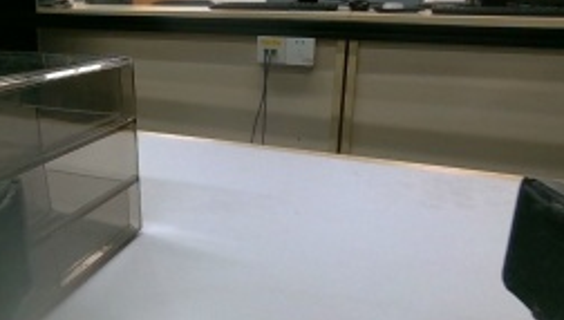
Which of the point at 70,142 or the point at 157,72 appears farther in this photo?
the point at 157,72

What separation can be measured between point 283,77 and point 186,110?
0.307 meters

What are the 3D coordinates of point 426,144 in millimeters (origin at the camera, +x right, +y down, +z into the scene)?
(354, -39, 1260)

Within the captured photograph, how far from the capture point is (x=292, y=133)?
4.417 feet

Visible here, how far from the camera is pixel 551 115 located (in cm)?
117.3

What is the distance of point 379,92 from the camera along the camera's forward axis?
1255 millimetres

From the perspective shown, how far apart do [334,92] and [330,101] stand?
0.026m

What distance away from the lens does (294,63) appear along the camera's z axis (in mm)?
1287

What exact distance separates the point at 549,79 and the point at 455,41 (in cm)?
21.7

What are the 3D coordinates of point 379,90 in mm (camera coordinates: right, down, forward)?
(238, -173, 1252)

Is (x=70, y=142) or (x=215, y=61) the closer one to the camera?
(x=70, y=142)

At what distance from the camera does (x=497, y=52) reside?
1167 millimetres

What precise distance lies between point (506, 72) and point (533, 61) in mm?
56

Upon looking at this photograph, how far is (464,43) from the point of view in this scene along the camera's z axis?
3.848ft

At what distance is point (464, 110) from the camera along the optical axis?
1.216 meters

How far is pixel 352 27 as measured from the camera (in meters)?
1.219

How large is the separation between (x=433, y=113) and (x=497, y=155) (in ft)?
0.587

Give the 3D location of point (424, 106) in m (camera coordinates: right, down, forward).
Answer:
(0.342, -0.131, 1.237)

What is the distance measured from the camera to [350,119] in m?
1.290

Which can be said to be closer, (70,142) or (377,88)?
(70,142)

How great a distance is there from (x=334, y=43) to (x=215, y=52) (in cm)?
32.5
